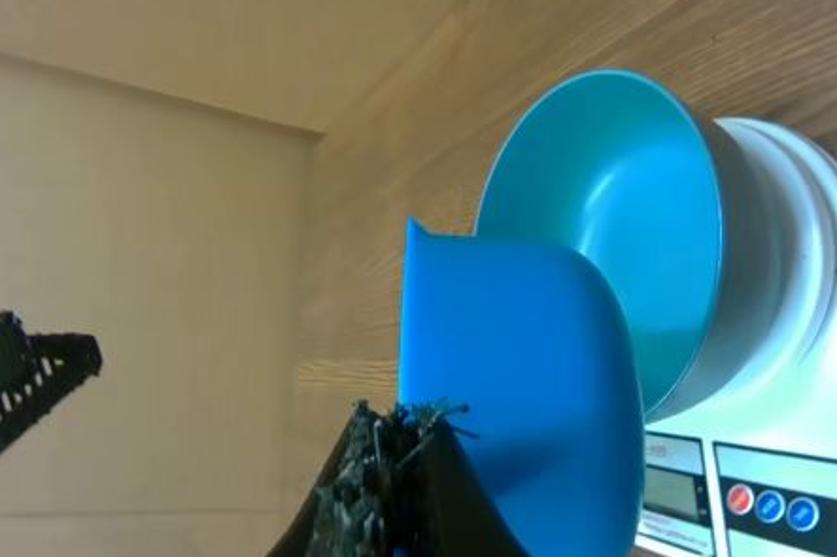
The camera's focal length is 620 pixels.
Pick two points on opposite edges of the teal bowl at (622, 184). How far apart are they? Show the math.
Real size ≈ 15.4 cm
Edges: (531, 107), (752, 348)
Size in pixels = √((752 - 531)² + (348 - 107)²) = 327 px
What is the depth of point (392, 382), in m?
0.65
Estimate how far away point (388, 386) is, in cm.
65.7
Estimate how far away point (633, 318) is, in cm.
32.7
